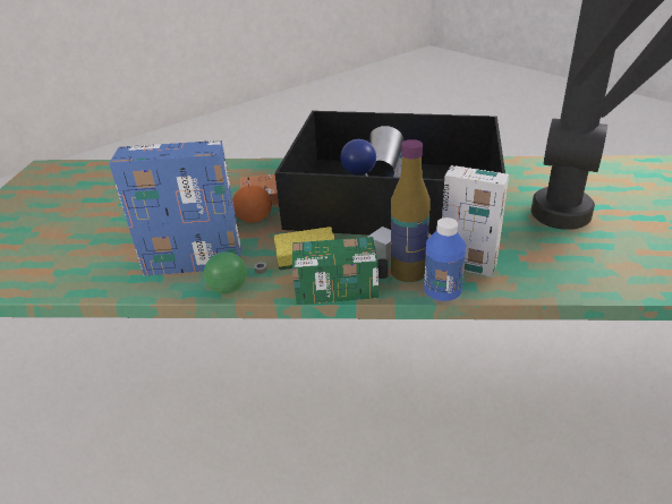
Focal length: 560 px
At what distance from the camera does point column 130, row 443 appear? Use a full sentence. The distance between the lens and point column 130, row 443 is 145.7 cm.
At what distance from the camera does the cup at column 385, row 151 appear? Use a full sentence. The distance between the lens and the cup at column 385, row 151 is 106.0 cm.
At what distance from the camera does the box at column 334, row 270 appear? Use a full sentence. The distance between the lens and the box at column 334, row 270 is 83.8 cm.
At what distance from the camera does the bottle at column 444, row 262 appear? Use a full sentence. The distance between the lens and the bottle at column 444, row 262 is 81.8 cm.
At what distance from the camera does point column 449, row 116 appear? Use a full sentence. The distance between the lens and point column 449, row 116 is 116.4 cm.
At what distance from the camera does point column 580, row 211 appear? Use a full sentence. The distance between the lens and point column 580, row 211 is 98.7 cm.
